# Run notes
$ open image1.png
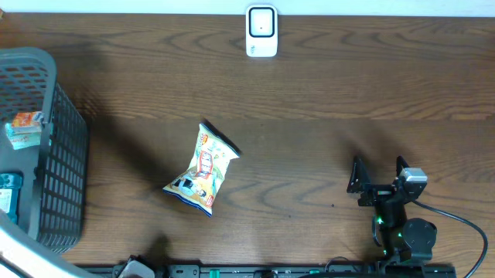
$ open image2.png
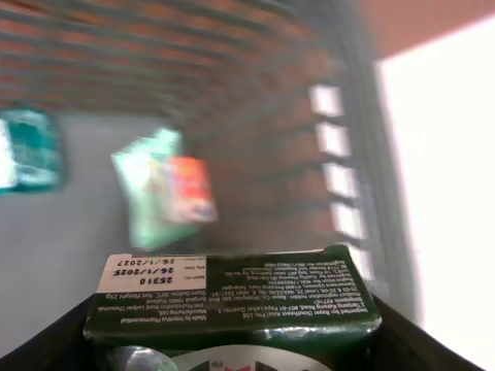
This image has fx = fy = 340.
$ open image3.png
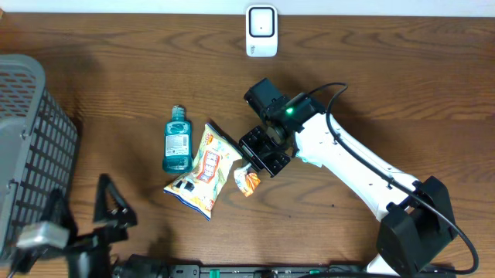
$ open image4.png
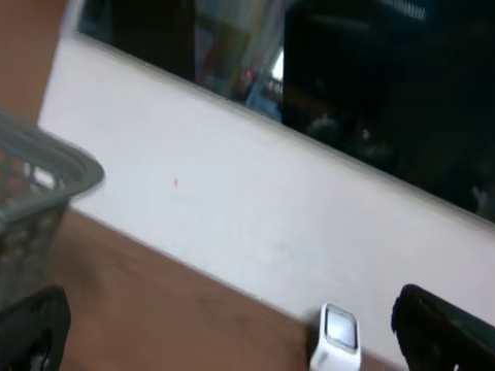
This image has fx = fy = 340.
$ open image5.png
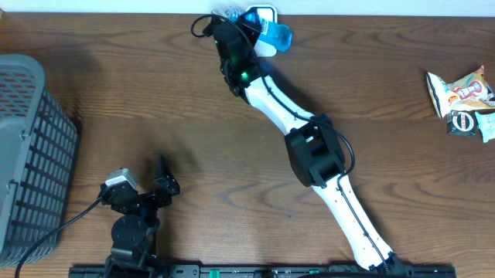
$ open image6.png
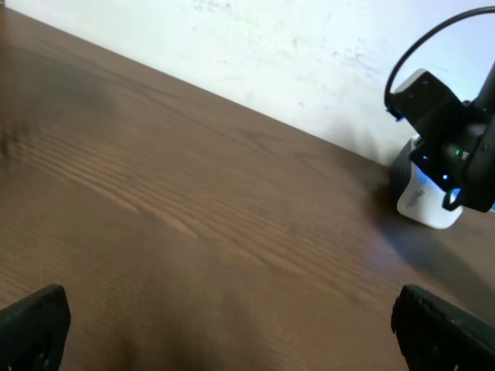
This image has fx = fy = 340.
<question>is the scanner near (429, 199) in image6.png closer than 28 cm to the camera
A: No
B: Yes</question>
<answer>A: No</answer>
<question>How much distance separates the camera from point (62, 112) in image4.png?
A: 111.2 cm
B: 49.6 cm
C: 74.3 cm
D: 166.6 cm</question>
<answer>C: 74.3 cm</answer>
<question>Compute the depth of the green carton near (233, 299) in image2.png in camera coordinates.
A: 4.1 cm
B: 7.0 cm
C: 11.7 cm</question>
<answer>B: 7.0 cm</answer>
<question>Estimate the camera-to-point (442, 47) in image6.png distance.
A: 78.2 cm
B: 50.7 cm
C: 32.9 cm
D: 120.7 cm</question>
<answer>B: 50.7 cm</answer>
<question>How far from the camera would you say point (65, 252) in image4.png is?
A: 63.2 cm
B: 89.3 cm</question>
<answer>A: 63.2 cm</answer>
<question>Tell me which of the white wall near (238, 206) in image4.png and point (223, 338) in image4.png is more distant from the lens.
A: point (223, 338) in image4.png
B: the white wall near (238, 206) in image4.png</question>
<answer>B: the white wall near (238, 206) in image4.png</answer>
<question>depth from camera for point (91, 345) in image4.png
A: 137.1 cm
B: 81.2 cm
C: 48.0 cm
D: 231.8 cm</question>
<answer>C: 48.0 cm</answer>
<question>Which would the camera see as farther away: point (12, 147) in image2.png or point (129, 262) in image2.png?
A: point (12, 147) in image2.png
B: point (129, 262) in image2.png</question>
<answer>A: point (12, 147) in image2.png</answer>
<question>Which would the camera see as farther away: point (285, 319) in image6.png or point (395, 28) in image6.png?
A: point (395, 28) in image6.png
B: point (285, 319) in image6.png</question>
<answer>A: point (395, 28) in image6.png</answer>
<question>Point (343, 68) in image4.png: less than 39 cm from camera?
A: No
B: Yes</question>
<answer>A: No</answer>
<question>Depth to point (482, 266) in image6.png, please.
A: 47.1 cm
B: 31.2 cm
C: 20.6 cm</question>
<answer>A: 47.1 cm</answer>
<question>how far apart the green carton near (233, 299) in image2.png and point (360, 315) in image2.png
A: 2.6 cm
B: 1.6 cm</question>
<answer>A: 2.6 cm</answer>
